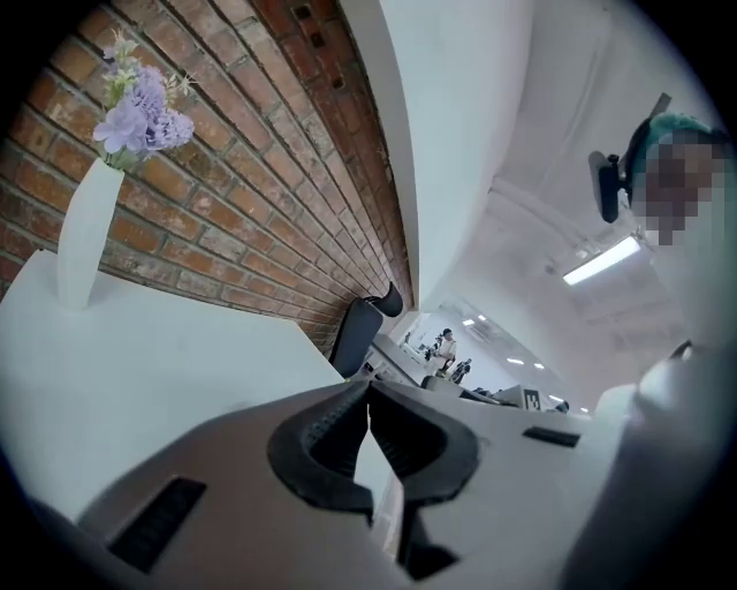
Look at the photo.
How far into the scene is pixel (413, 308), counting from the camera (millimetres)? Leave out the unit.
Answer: 3126
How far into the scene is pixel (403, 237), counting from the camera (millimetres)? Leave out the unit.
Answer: 1071
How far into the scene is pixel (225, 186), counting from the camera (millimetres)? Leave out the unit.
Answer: 268
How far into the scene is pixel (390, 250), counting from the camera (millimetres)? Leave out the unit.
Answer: 1051
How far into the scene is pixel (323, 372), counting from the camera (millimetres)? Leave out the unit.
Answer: 553
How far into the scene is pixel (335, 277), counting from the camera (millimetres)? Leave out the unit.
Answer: 793
